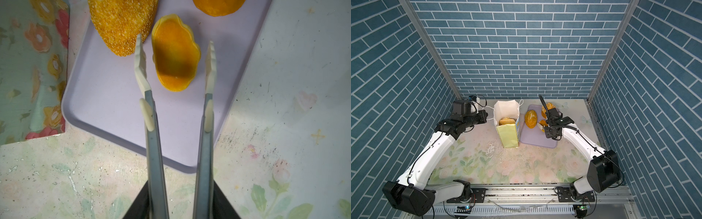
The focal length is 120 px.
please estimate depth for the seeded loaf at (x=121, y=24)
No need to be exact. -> 17cm
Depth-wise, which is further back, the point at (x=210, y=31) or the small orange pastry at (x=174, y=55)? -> the point at (x=210, y=31)
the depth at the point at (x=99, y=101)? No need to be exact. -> 22cm
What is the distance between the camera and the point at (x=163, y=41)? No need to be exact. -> 16cm
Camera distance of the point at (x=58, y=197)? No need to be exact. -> 23cm
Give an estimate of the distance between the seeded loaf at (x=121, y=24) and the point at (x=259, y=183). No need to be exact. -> 34cm
